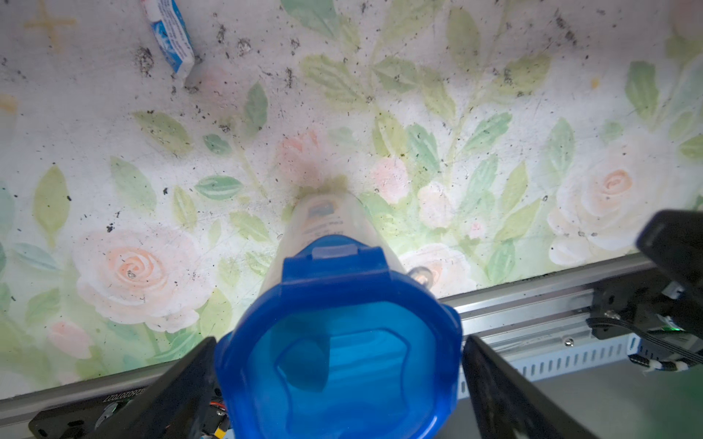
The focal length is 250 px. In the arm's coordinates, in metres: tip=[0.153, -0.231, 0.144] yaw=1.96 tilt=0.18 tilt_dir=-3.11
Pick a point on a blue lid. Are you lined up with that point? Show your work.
Blue lid: pixel (372, 357)
Going straight down, the gripper lands at: (344, 351)
Error right in the picture ≈ 0.009 m
Error up in the picture ≈ 0.008 m (measured parallel to the ground, though from here the point appears below the landing spot)
Picture right, in the arm's axes = (cos(yaw), sin(yaw)) = (cos(1.96), sin(1.96)) = (-0.379, 0.925)
Picture up, in the arm's axes = (-sin(yaw), cos(yaw)) = (-0.925, -0.379)
Move = error right × picture right + error up × picture up = 0.009 × (-0.379, 0.925) + 0.008 × (-0.925, -0.379) = (-0.011, 0.005) m
Target = tip + move = (0.153, -0.231) + (-0.011, 0.005) = (0.142, -0.226) m
Distance to move = √((-0.011)² + 0.005²) = 0.012 m
Lined up (within 0.02 m)? 0.012 < 0.02, so yes
